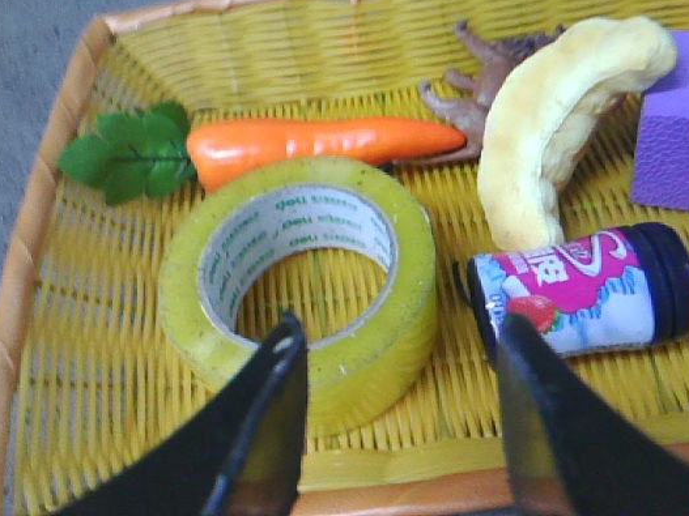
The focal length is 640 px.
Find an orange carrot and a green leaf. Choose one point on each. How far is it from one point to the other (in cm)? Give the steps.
Orange carrot: pixel (225, 149), depth ≈ 32.4 cm
Green leaf: pixel (85, 157), depth ≈ 30.3 cm
Offset in the image plane ≈ 6.0 cm
Depth offset = 32.4 - 30.3 = 2.1 cm
Distance = sqrt(offset in the image plane^2 + depth offset^2) = sqrt(6.0^2 + 2.1^2) = 6.4 cm
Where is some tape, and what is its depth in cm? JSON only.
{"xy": [294, 205], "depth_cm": 29.2}
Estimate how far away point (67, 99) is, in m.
0.324
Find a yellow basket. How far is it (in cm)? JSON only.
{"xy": [341, 42], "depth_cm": 37.8}
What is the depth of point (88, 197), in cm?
30.4
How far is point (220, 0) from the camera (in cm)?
36.8
